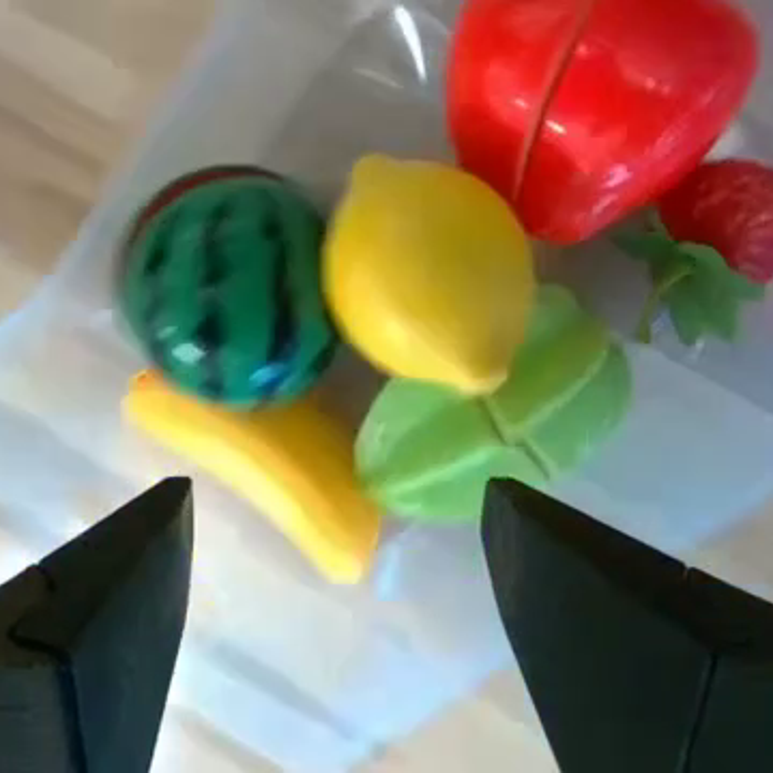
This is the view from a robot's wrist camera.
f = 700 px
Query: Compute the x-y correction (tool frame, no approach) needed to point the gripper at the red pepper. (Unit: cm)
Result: 4.5 cm right, 6.2 cm up.
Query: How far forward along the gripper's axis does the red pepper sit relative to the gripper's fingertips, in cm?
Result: 4.1 cm.
